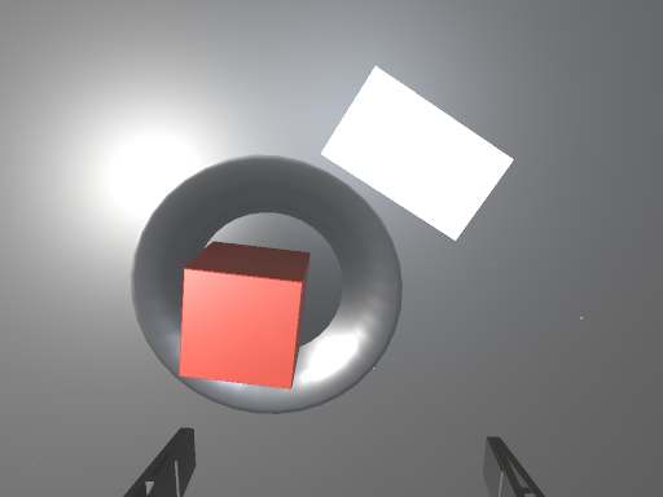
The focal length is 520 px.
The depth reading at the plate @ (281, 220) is 31.9 cm.
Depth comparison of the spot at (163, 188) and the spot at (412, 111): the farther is the spot at (163, 188).
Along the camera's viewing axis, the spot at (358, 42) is 29.7 cm out.
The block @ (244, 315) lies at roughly 26.7 cm from the camera.
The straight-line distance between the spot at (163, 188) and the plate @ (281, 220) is 7.5 cm.
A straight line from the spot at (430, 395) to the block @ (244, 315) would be 15.3 cm long.
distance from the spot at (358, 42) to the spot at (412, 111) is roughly 6.6 cm
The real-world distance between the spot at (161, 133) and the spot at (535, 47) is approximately 22.3 cm.
